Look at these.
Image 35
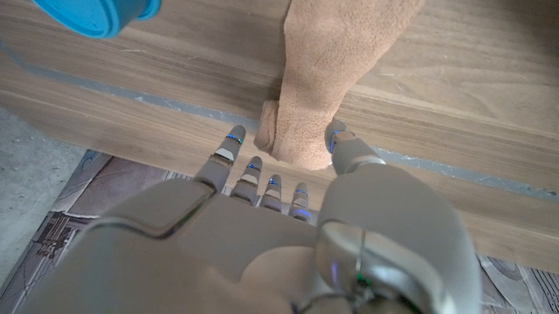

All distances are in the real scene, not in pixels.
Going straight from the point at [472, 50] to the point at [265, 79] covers 0.150 m.
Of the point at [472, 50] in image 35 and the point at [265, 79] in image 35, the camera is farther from the point at [265, 79] in image 35.
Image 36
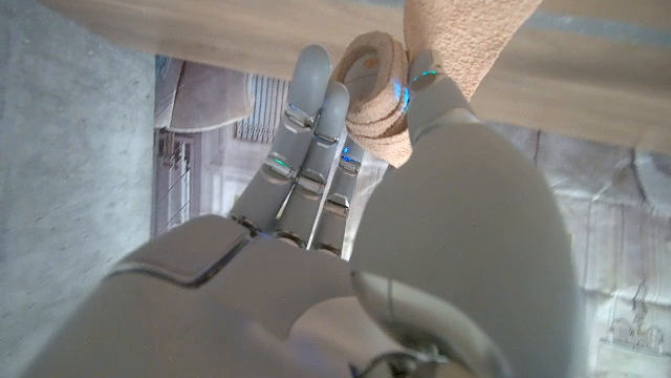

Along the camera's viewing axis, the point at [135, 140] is 0.602 m out.
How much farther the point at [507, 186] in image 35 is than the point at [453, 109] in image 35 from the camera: 0.066 m.
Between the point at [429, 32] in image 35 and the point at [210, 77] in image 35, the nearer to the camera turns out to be the point at [429, 32] in image 35.
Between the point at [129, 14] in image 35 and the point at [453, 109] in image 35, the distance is 0.254 m.
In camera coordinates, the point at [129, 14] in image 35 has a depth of 0.130 m.
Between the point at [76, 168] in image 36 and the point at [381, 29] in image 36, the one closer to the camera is the point at [381, 29] in image 36.
